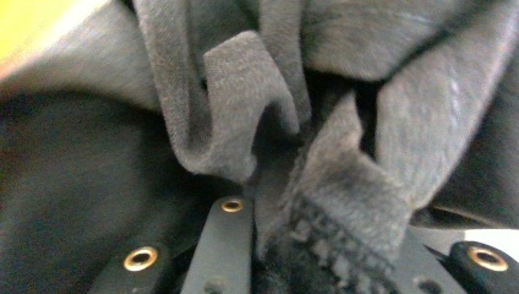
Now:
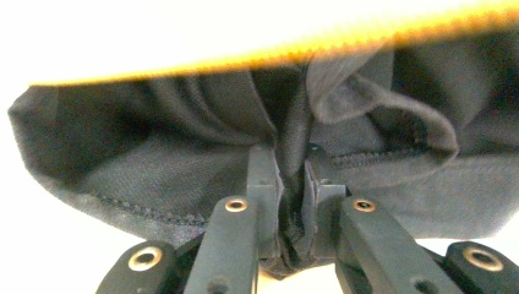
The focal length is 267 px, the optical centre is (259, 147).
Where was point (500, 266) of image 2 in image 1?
on the gripper
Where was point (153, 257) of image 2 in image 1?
on the gripper
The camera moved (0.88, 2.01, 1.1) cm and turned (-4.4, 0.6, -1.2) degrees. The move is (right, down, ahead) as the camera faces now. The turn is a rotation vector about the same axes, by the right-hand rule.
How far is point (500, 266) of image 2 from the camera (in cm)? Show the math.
Match in image 1: it moves with the camera, so can't triangulate
Depth by eye ≈ 5.2 cm
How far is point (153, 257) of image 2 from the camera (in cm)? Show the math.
Match in image 1: it moves with the camera, so can't triangulate
Depth by eye ≈ 5.8 cm
